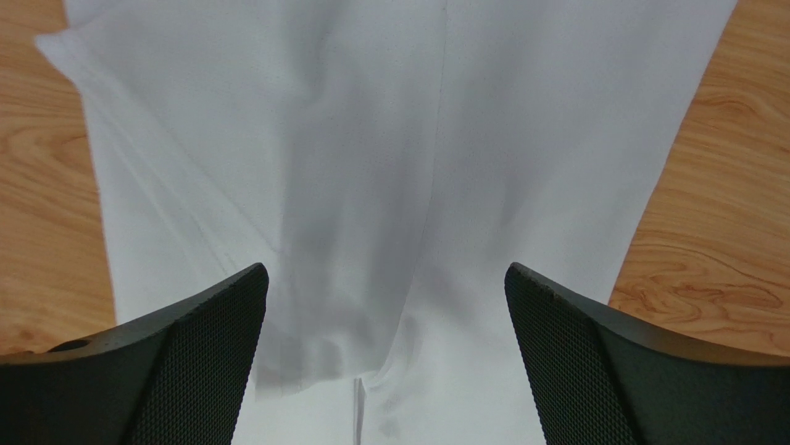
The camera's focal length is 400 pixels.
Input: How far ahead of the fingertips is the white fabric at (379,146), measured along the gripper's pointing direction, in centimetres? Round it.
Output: Approx. 4 centimetres.
